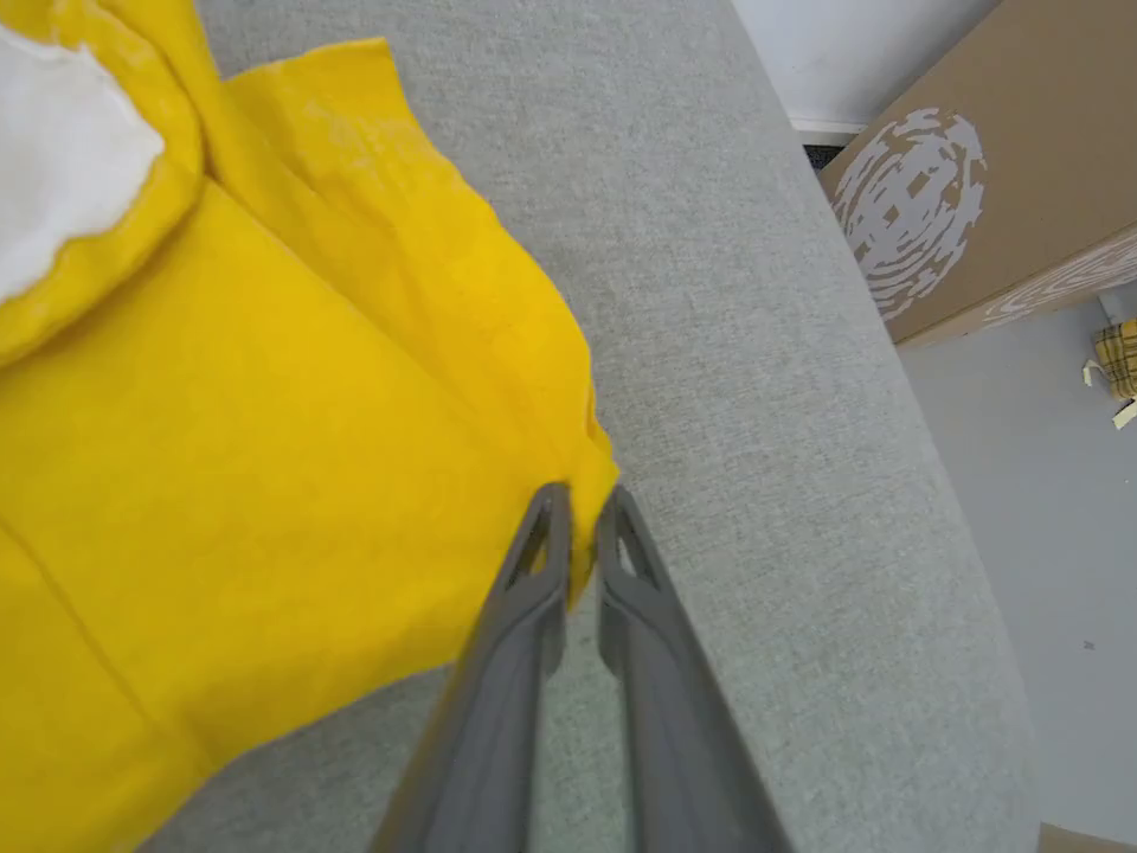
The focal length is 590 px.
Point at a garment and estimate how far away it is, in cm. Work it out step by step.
Location: (186, 472)
Edge pixels: (220, 81), (220, 765)
Size in pixels = 765 - 81 = 684 px
Physical size ≈ 11.9 cm
Distance from the camera = focal length · physical size / size in pixels = 590 · 11.9 / 684 = 10.3 cm
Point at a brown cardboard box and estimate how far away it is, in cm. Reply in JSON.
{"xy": [1118, 126], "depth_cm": 43.2}
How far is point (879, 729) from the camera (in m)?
0.150
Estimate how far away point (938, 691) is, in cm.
16.2
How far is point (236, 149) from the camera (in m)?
0.107
